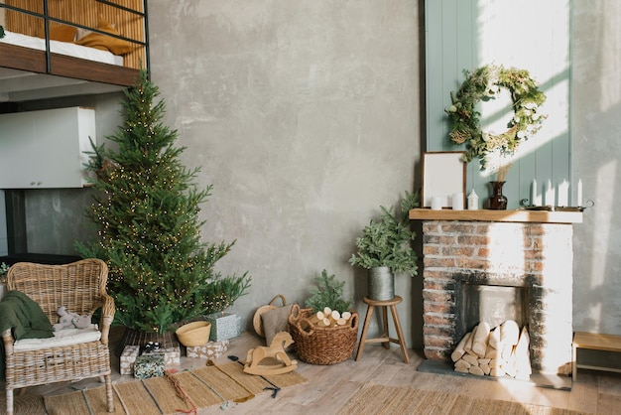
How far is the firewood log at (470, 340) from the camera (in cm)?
418.0
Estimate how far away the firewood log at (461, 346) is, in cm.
419.1
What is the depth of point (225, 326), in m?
4.94
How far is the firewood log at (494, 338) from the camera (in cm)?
411.7
